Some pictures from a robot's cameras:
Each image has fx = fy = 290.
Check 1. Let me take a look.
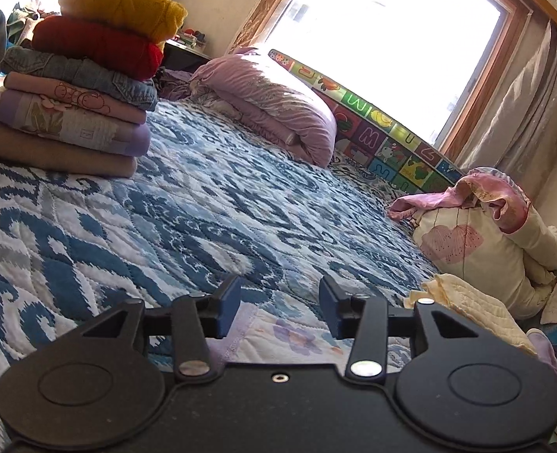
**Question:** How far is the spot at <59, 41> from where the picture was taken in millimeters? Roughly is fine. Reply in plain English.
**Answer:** In camera coordinates, the spot at <59, 41> has a depth of 206 millimetres.

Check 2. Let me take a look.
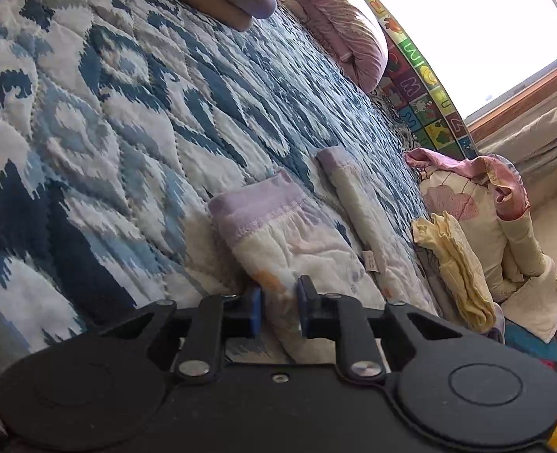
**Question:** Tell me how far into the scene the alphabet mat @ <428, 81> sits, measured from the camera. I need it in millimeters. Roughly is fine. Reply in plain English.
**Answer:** The camera is separated from the alphabet mat @ <428, 81> by 1338 millimetres.

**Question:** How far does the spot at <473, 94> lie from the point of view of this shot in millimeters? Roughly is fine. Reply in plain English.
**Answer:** The distance from the camera to the spot at <473, 94> comes out to 1406 millimetres.

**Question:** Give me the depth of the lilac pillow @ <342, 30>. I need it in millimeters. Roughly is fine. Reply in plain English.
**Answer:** From the viewpoint of this photo, the lilac pillow @ <342, 30> is 918 millimetres away.

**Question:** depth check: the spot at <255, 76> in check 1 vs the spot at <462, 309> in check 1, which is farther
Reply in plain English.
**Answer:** In terms of distance to the camera, between the spot at <255, 76> in check 1 and the spot at <462, 309> in check 1 the larger belongs to the spot at <255, 76> in check 1.

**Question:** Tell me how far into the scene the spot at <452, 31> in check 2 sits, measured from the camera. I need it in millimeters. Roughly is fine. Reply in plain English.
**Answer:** The picture puts the spot at <452, 31> in check 2 at a depth of 1227 millimetres.

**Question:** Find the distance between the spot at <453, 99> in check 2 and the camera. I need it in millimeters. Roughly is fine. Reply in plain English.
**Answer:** In camera coordinates, the spot at <453, 99> in check 2 has a depth of 1461 millimetres.

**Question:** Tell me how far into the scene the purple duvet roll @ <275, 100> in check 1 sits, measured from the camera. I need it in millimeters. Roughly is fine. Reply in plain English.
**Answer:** The distance from the camera to the purple duvet roll @ <275, 100> in check 1 is 1013 millimetres.

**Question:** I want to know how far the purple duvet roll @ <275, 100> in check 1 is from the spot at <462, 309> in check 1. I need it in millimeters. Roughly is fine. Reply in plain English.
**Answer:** The distance of the purple duvet roll @ <275, 100> in check 1 from the spot at <462, 309> in check 1 is about 932 millimetres.

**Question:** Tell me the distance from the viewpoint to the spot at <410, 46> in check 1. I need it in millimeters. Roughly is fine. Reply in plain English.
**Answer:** The spot at <410, 46> in check 1 sits 1400 millimetres from the camera.

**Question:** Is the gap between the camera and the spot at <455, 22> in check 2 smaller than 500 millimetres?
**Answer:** no

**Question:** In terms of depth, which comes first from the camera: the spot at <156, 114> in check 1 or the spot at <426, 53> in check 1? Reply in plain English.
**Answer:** Weighing the spot at <156, 114> in check 1 against the spot at <426, 53> in check 1 for camera distance, the nearer is the spot at <156, 114> in check 1.

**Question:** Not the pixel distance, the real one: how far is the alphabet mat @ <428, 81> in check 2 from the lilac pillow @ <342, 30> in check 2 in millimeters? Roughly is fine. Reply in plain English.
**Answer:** The real-world distance between the alphabet mat @ <428, 81> in check 2 and the lilac pillow @ <342, 30> in check 2 is approximately 736 millimetres.

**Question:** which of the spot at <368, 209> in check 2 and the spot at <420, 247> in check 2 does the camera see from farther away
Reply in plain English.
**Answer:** Of the spot at <368, 209> in check 2 and the spot at <420, 247> in check 2, the one sitting further away is the spot at <420, 247> in check 2.

